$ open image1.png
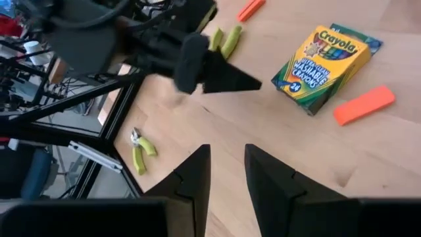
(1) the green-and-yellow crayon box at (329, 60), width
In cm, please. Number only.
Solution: 7.6
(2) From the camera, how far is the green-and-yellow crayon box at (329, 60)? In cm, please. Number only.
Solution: 26.3
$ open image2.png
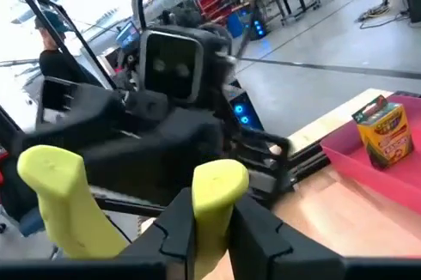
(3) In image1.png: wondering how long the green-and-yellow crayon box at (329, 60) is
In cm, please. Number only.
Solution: 11.8
